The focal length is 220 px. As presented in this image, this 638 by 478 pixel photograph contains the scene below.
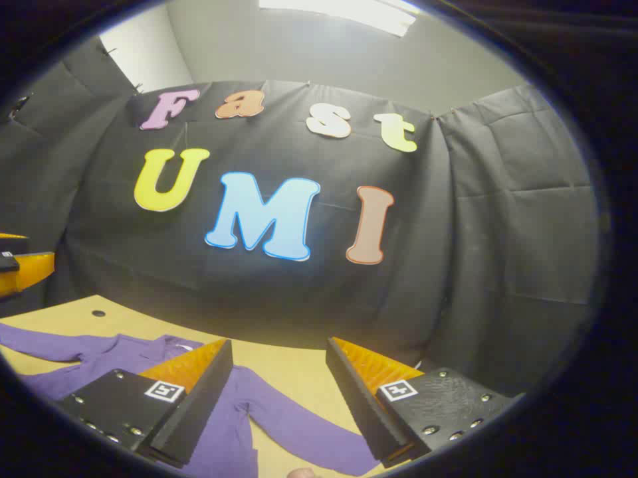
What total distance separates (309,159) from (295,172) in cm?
8.7

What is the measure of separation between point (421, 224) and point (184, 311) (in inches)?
37.27

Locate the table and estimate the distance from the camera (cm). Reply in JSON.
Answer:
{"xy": [289, 372], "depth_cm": 46.9}

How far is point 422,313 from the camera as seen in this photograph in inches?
28.60

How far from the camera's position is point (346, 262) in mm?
718

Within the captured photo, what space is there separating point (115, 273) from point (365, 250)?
3.141 ft

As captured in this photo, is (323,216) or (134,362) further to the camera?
(323,216)

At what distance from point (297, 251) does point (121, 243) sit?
0.683 meters

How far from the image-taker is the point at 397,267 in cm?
75.8

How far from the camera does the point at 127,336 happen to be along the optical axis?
35.1cm

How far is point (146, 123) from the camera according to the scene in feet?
2.069

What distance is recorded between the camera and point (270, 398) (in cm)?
32.3

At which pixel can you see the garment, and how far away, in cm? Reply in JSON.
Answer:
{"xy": [122, 358], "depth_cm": 25.6}

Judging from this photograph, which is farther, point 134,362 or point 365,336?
point 365,336

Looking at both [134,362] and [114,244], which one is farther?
[114,244]

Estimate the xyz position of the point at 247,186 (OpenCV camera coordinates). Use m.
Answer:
(-0.239, -0.205, 0.679)

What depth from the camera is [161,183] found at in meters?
0.625

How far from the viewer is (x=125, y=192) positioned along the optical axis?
1.890ft

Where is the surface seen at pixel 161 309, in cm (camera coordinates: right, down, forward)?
(-54.4, 28.7, 56.3)
